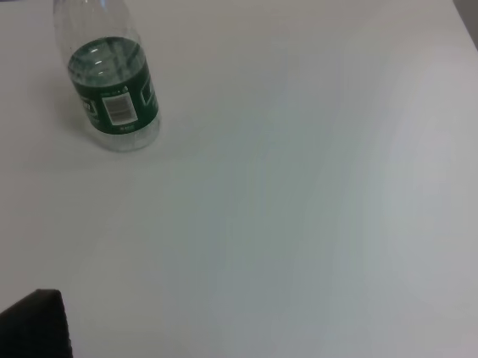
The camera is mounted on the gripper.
I can touch the bottle with my fingertips by moving 127 mm to the left, 41 mm up and 293 mm forward.
